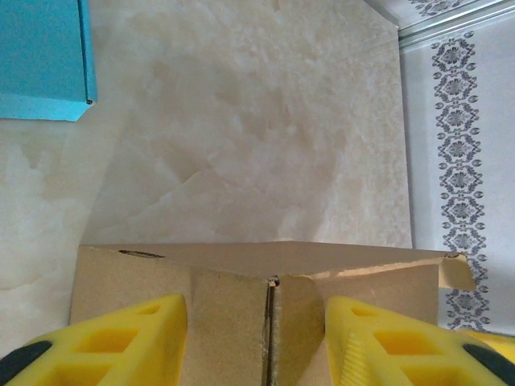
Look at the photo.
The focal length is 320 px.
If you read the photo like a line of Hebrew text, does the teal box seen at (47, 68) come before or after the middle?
After
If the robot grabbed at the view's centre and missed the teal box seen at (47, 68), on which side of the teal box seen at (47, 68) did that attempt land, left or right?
Right
